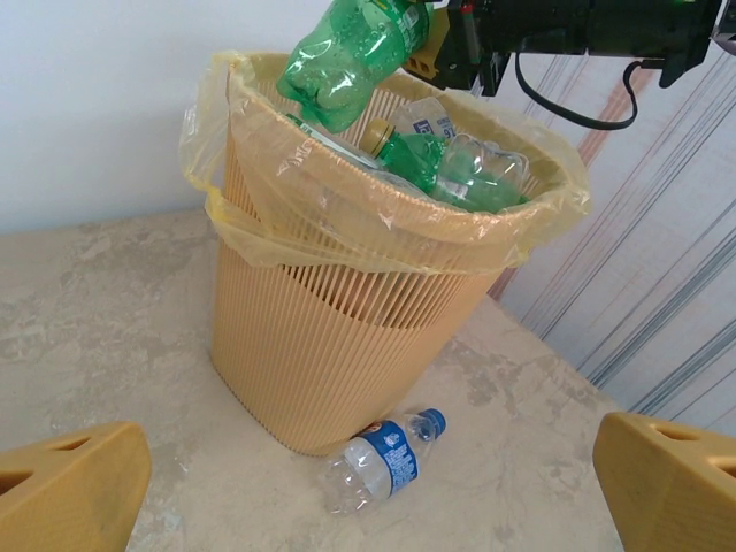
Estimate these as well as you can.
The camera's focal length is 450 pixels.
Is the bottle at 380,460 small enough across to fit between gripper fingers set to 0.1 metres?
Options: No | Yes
Yes
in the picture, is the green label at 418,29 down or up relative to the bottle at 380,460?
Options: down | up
up
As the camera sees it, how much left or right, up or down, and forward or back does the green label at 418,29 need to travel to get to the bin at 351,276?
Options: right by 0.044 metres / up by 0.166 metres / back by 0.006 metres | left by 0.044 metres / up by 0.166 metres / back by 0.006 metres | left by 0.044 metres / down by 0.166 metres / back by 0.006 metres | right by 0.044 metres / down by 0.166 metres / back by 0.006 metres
left by 0.044 metres / down by 0.166 metres / back by 0.006 metres
